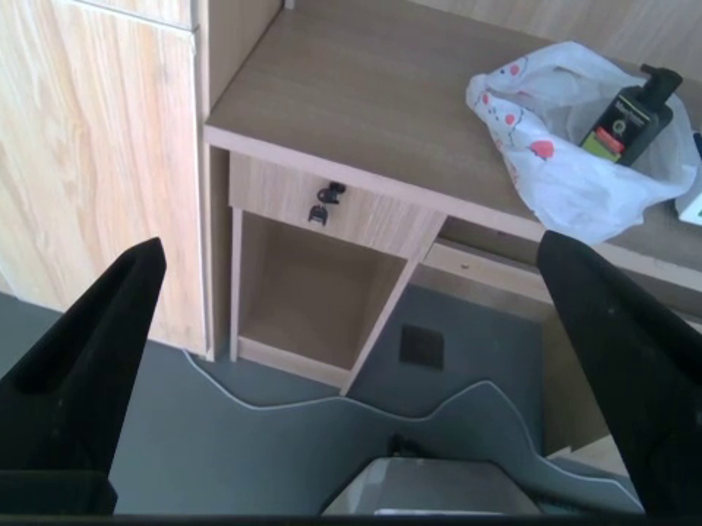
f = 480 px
Prompt: depth of the surface at (323,373) relative to the bag at (553,176), how much more
A) 975 millimeters
B) 500 millimeters
Response: B

Prompt: How far from the surface at (661,56) is the surface at (686,231)?
A) 379 millimeters
B) 684 millimeters
C) 210 millimeters
Response: A

Prompt: What's the length of the vector from the surface at (312,271) to the bag at (553,176)?
A) 421 millimeters
B) 689 millimeters
C) 258 millimeters
Response: B

